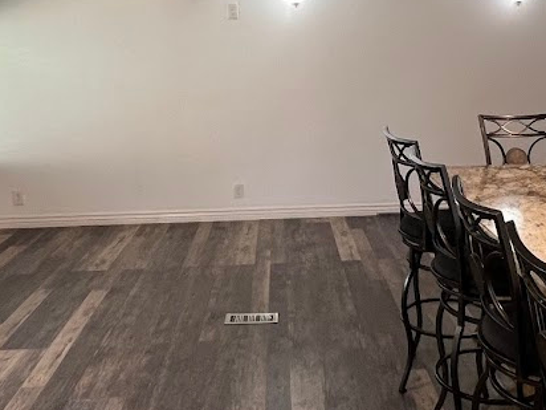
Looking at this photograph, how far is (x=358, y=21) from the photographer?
203 inches

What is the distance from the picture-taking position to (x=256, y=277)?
14.0 feet

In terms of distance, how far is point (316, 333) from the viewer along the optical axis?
3446 mm

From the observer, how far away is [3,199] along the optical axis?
18.6 ft

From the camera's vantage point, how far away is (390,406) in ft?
9.02

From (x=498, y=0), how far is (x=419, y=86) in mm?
970

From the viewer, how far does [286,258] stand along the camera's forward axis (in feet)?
15.1

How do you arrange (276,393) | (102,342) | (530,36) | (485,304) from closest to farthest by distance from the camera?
1. (485,304)
2. (276,393)
3. (102,342)
4. (530,36)

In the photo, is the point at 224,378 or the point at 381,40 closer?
the point at 224,378

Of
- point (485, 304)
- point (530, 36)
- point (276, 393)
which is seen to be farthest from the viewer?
point (530, 36)

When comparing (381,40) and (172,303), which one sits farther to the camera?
(381,40)

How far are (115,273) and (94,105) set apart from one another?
162cm

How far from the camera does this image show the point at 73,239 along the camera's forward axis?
17.4 feet

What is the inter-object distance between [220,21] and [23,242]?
2356mm

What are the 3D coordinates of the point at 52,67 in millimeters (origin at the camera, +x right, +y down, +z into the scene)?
(-1768, -1132, 5314)

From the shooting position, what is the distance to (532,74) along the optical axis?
519cm

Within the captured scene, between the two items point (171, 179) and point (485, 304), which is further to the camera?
point (171, 179)

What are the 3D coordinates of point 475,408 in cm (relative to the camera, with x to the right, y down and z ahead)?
(69, 68, 213)

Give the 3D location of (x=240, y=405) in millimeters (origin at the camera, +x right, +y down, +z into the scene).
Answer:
(-127, 857, 2844)

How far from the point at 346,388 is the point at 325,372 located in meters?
0.17

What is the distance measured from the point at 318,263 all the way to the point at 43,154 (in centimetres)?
260

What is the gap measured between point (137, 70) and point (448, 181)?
3785mm

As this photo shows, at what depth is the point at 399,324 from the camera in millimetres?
3477
